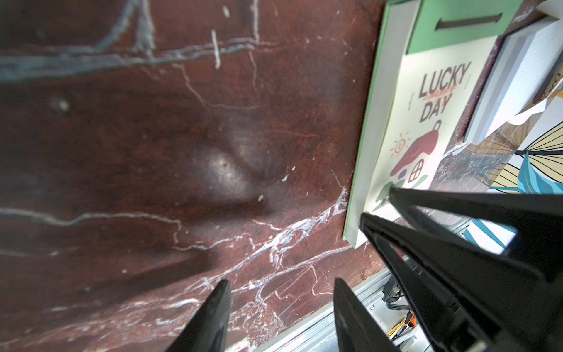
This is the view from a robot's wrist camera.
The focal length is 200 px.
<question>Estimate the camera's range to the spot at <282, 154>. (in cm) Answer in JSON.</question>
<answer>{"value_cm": 9.3}</answer>
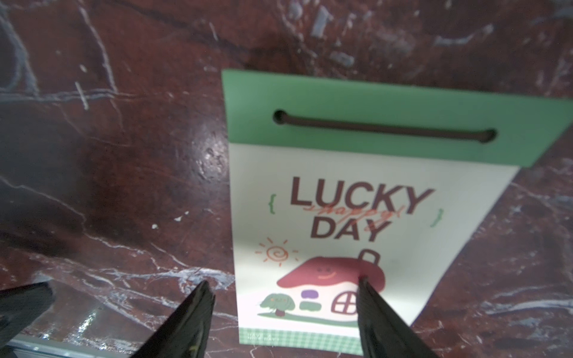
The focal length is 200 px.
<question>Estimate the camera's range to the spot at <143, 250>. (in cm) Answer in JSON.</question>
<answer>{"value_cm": 11.5}</answer>
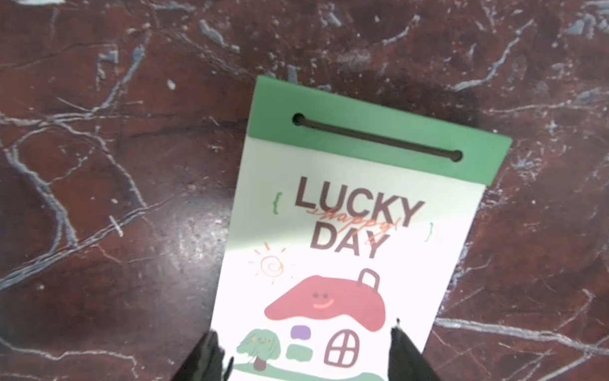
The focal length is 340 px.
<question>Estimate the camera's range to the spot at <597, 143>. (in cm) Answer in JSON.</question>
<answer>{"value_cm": 14.4}</answer>
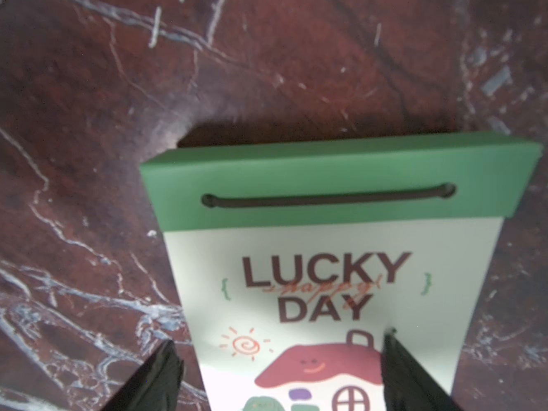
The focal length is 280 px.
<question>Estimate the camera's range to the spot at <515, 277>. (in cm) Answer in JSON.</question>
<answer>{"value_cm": 9.7}</answer>
